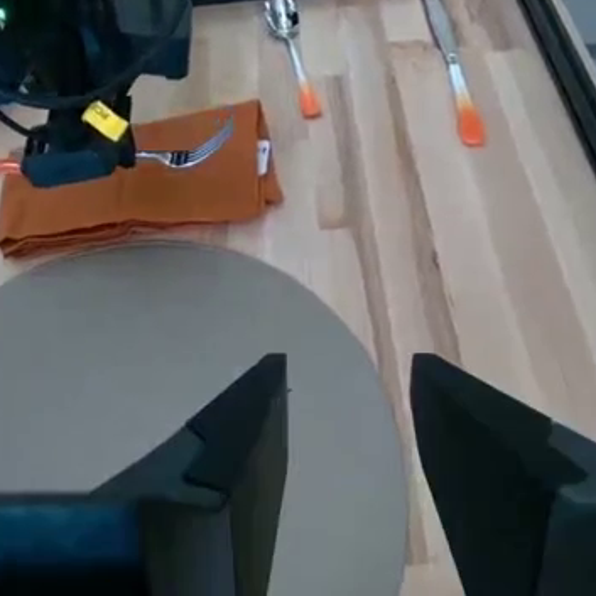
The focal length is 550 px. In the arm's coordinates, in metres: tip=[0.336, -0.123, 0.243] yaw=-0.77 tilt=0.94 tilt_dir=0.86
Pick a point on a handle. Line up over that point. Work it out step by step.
Handle: at (471, 124)
Spot straight below the gripper: (351, 553)
Gap right in the image ≈ 0.125 m
Gap up in the image ≈ 0.340 m
Image right, in the arm's axes = (cos(yaw), sin(yaw)) = (cos(-0.77), sin(-0.77)) = (0.718, -0.696)
Image up, in the arm's axes = (-sin(yaw), cos(yaw)) = (0.696, 0.718)
Move = gap right × image right + gap up × image up = 0.125 × (0.718, -0.696) + 0.340 × (0.696, 0.718) = (0.326, 0.157) m
Goal = tip + move = (0.336, -0.123) + (0.326, 0.157) = (0.662, 0.034) m
Length of the move = √(0.326² + 0.157²) = 0.362 m
Lined up before moving (within 0.02 m)? 0.362 ≥ 0.02, so no
